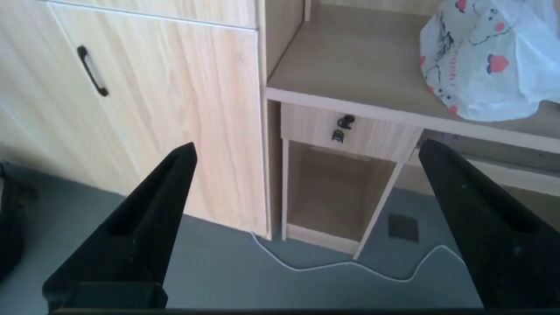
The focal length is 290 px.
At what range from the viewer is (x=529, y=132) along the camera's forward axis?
494 millimetres

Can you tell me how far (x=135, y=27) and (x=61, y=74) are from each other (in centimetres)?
29.4

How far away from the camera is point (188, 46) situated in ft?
1.796

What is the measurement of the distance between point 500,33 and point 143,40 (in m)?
0.607

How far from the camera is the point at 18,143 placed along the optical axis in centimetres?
101.9

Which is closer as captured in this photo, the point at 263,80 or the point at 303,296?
the point at 263,80

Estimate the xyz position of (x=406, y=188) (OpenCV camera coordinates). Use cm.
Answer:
(54.3, 10.8, 120.4)

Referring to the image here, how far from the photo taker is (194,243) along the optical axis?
3.441 ft

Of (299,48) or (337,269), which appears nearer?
(299,48)

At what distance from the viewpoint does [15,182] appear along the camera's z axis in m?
1.204

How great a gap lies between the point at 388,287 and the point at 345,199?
32.6 cm

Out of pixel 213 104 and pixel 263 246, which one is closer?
pixel 213 104

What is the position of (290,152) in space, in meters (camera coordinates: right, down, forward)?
(0.036, -0.027, 0.753)

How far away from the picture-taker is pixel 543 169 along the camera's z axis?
1.868ft

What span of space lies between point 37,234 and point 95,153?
0.456 metres

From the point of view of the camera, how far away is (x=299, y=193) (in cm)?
105.2

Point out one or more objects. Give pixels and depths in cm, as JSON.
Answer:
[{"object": "bag", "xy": [486, 57], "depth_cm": 42.8}, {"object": "locked drawer", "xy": [341, 131], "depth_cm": 59.2}]

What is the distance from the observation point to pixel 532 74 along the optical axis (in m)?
0.408
